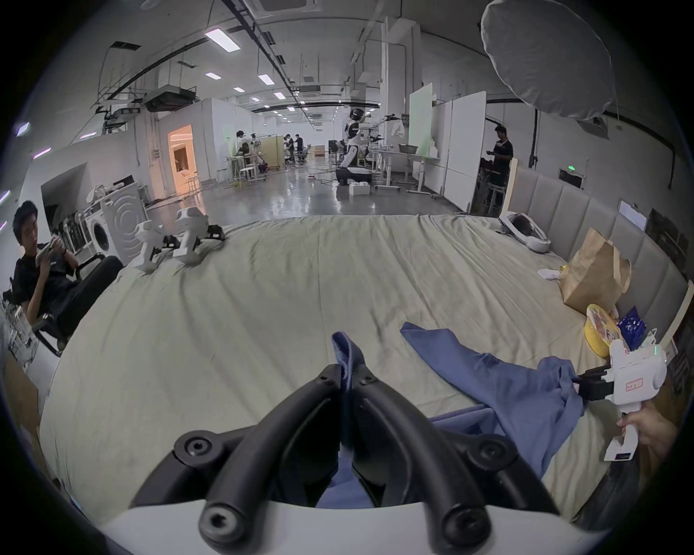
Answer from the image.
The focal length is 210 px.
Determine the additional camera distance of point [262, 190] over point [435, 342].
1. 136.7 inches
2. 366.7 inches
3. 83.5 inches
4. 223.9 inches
1. 136.7 inches

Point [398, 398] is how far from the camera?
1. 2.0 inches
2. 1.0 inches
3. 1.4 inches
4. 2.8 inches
4. 2.8 inches

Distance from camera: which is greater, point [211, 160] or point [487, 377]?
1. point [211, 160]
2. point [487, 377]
1. point [211, 160]

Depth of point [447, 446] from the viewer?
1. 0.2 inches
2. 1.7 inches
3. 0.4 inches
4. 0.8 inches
2. 1.7 inches

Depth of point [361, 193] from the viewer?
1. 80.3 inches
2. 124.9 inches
2. 124.9 inches

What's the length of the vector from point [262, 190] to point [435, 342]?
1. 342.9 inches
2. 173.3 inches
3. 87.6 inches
2. 173.3 inches

